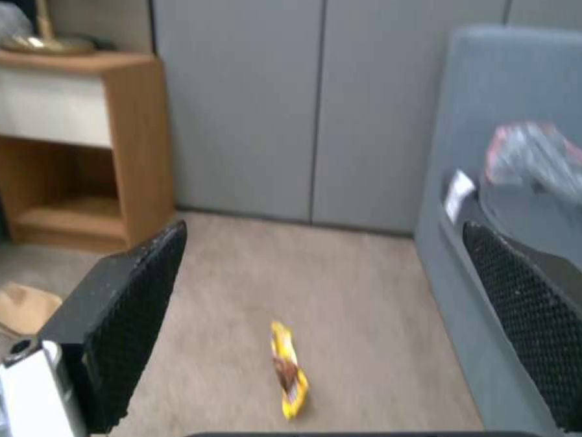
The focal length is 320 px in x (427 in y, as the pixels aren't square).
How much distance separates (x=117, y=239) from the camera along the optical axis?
39.79 inches

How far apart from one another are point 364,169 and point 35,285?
3.488 ft

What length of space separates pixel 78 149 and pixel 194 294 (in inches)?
27.94

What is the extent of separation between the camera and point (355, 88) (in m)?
1.077

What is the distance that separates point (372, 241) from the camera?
46.37 inches

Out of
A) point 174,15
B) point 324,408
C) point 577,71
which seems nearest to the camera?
point 324,408

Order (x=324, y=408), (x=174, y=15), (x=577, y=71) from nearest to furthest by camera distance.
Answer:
(x=324, y=408) → (x=577, y=71) → (x=174, y=15)

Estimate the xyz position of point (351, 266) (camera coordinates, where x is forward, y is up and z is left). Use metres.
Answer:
(1.044, -0.119, -0.201)

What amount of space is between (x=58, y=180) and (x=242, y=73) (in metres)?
0.718

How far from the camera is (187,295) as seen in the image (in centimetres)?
88.8

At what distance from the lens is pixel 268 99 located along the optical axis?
3.671ft

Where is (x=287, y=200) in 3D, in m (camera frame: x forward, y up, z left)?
(1.253, 0.052, 0.014)

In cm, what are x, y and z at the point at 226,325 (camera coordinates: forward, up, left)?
(80.8, -20.5, 16.4)

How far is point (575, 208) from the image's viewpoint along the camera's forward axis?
2.125 feet

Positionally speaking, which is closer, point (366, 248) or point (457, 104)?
point (457, 104)

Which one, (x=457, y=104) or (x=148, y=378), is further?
(x=457, y=104)

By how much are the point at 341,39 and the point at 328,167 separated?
13.22 inches

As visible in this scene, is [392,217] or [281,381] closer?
[281,381]

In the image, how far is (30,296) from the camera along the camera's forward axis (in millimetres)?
767

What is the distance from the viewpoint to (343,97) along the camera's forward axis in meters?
1.092

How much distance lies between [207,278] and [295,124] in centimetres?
50.7

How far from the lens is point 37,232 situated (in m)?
1.023

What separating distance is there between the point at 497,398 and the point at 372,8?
0.861m
